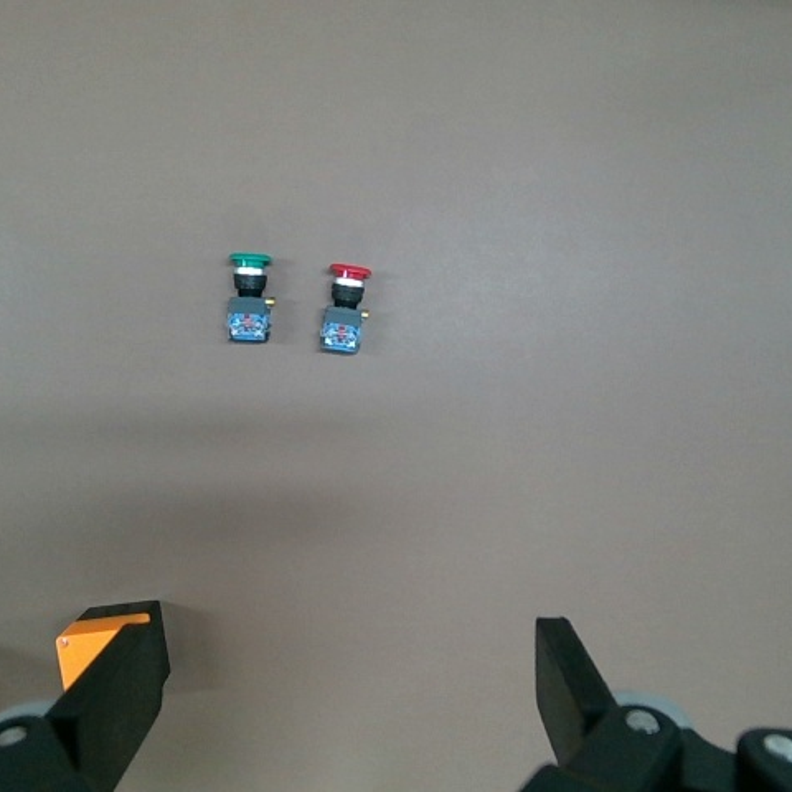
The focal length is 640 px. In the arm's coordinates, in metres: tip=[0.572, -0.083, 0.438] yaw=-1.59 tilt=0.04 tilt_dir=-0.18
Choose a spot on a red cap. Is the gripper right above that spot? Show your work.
Red cap: at (347, 271)
Where the gripper would land: (371, 427)
Error right in the picture ≈ -0.019 m
Error up in the picture ≈ 0.144 m
Picture right, in the arm's axes = (cos(yaw), sin(yaw)) = (cos(-1.59), sin(-1.59)) = (-0.019, -1.000)
Picture up, in the arm's axes = (-sin(yaw), cos(yaw)) = (1.000, -0.019)
Move = error right × picture right + error up × picture up = -0.019 × (-0.019, -1.000) + 0.144 × (1.000, -0.019) = (0.144, 0.016) m
Goal = tip + move = (0.572, -0.083) + (0.144, 0.016) = (0.716, -0.067) m
Distance to move = √(0.144² + 0.016²) = 0.145 m
Lined up (within 0.02 m)? 0.145 ≥ 0.02, so no
